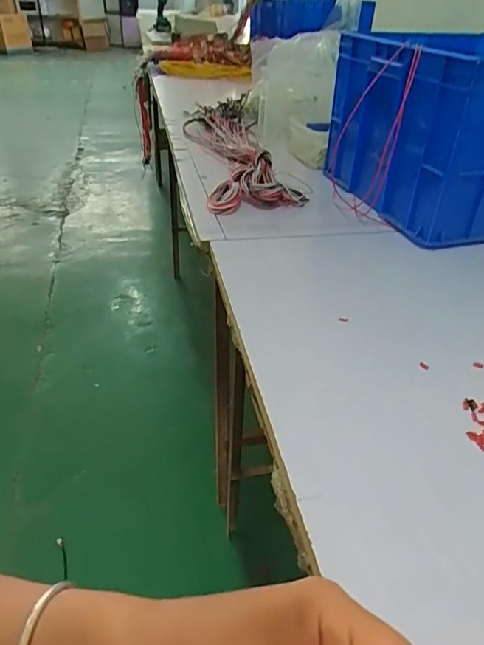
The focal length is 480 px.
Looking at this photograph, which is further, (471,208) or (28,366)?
(28,366)

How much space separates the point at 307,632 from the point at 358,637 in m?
0.02

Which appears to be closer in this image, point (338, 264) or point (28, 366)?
point (338, 264)

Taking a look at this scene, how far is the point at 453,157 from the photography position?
711mm

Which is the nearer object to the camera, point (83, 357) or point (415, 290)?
point (415, 290)

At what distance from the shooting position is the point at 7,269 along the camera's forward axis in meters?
2.26

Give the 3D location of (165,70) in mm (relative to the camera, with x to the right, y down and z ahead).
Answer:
(-318, -1050, 2003)

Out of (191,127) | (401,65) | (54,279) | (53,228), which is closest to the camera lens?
(401,65)

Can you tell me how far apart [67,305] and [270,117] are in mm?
1180

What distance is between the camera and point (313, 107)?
4.212 ft

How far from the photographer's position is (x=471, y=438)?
18.53 inches

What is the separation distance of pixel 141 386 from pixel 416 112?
1.29 metres

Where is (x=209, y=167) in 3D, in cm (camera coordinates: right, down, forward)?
(-7.2, -34.9, 108.1)

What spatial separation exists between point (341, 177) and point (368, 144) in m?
0.11

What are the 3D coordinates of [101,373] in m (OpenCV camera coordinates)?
(-0.516, 0.188, 1.765)

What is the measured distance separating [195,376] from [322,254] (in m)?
0.84

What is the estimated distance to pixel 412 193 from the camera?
80.9cm

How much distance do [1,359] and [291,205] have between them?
1.53 m

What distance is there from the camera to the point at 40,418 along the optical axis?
178.8 cm

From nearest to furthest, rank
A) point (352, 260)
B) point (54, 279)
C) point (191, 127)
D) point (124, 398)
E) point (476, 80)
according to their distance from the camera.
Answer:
1. point (476, 80)
2. point (352, 260)
3. point (191, 127)
4. point (124, 398)
5. point (54, 279)

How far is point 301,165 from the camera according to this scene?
114.5cm

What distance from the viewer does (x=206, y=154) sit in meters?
1.10

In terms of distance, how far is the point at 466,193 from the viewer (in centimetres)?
75.0
